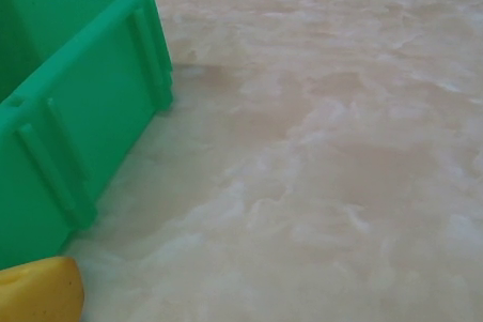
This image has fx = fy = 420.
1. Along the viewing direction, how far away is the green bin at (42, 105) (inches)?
6.2 inches
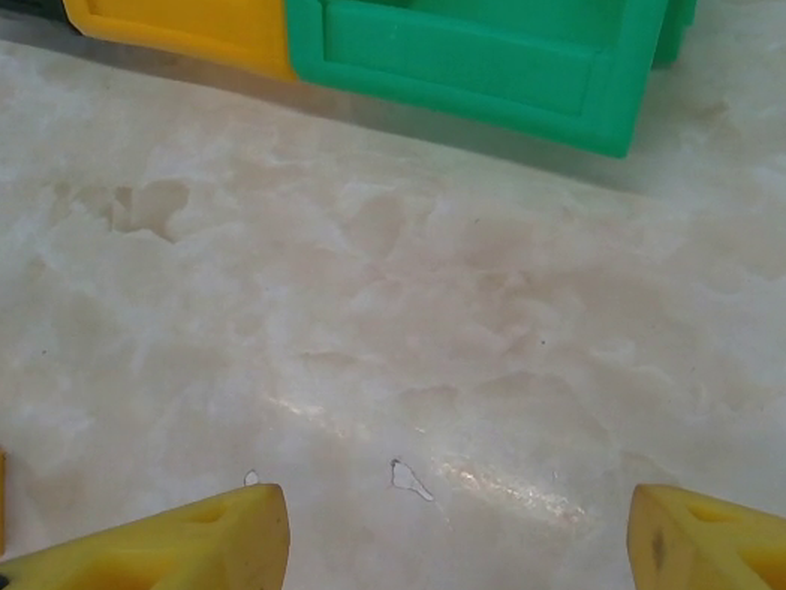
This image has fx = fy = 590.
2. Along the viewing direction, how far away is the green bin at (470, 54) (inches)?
6.9 inches
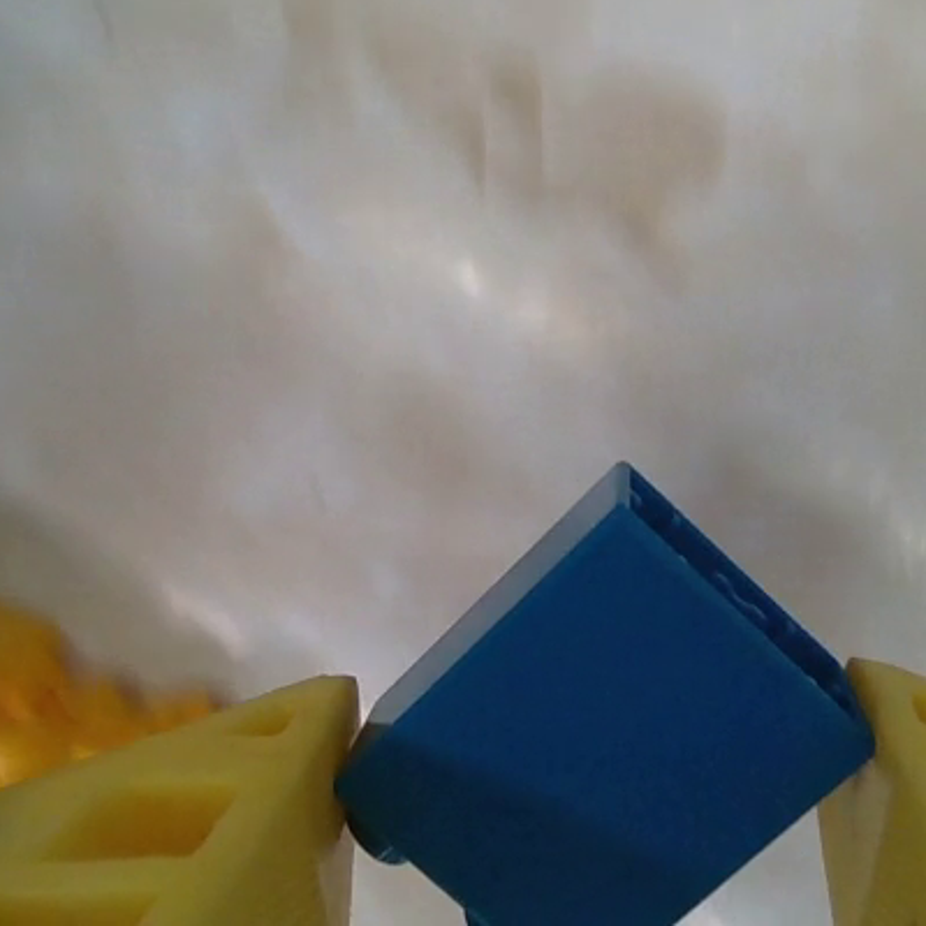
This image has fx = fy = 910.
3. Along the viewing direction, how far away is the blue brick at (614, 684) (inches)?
3.1 inches
